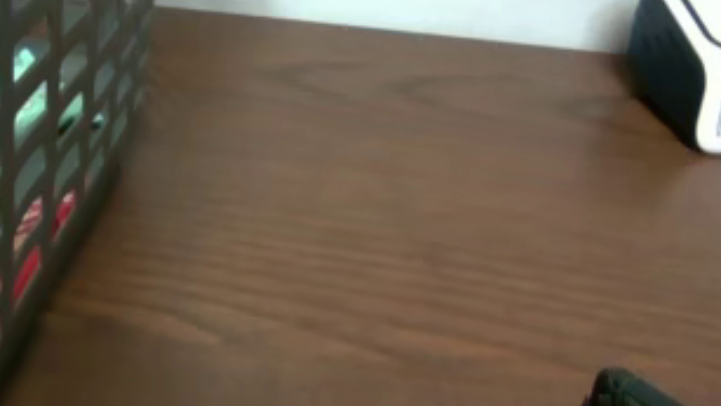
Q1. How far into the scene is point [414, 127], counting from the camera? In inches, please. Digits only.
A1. 19.4

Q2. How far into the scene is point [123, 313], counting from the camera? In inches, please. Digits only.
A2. 12.9

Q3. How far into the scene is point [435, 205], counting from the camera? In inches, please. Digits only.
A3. 16.7

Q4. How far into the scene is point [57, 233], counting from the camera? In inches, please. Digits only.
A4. 12.4

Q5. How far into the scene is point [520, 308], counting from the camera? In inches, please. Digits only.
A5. 14.5

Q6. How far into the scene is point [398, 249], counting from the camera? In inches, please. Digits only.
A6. 15.3

